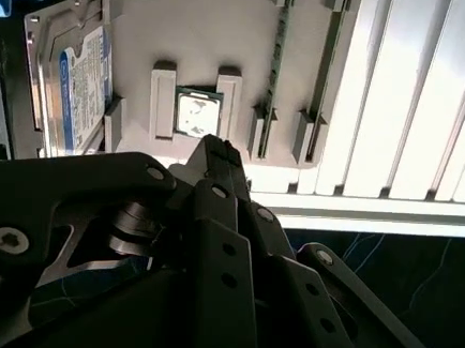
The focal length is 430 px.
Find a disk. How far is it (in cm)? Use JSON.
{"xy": [53, 70], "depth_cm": 18.8}
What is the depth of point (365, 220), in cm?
37.9
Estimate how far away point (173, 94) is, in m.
0.313
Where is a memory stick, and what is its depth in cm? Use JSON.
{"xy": [279, 48], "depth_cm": 28.5}
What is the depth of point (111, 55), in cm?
30.6
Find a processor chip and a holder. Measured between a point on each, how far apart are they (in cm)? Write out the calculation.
Processor chip: at (198, 114), depth ≈ 32.0 cm
Holder: at (209, 27), depth ≈ 29.6 cm
Gap in the image plane ≈ 5.7 cm
Depth gap = 32.0 - 29.6 = 2.4 cm
Distance = √(gap in the image plane² + depth gap²) = √(5.7² + 2.4²) = 6.2 cm
